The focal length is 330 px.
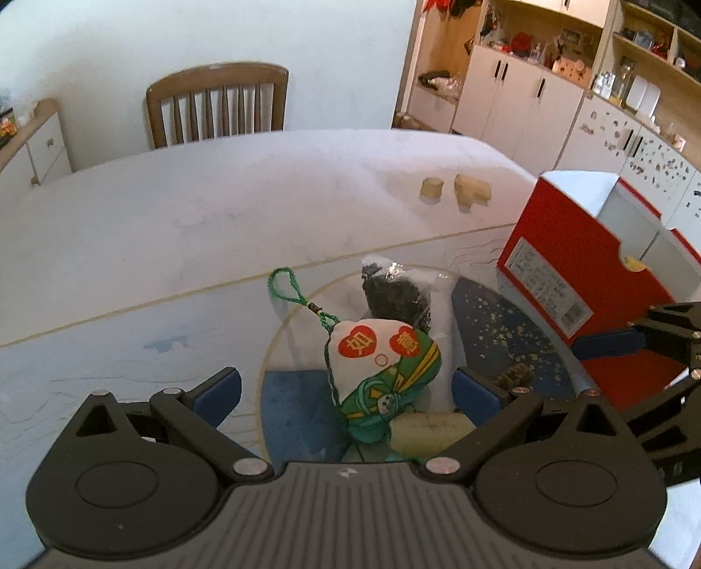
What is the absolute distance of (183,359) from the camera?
0.201m

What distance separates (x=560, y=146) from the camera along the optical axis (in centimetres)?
160.0

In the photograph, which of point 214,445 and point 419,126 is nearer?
point 214,445

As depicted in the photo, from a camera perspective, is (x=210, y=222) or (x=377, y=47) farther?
(x=377, y=47)

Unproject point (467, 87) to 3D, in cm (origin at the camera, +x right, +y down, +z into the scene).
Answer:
(93.7, -161.5, 208.1)

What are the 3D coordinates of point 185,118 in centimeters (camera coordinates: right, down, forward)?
(-52.4, -56.4, 85.9)

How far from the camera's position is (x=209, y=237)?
0.929 ft

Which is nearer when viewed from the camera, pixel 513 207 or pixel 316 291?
pixel 316 291

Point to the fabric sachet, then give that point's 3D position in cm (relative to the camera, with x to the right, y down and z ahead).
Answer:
[379, 372], at (1.7, 4.3, 17.2)

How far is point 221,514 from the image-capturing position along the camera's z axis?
0.043 meters

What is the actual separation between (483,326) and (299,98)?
111.6cm

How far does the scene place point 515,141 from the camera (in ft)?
6.245

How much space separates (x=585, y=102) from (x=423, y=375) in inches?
84.24

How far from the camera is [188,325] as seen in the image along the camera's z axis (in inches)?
8.62

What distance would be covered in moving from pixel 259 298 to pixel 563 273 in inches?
10.11

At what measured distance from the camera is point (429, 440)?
0.512ft

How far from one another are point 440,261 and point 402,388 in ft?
0.542

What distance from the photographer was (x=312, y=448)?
0.176 m

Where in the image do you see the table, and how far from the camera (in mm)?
[184,210], 306 mm
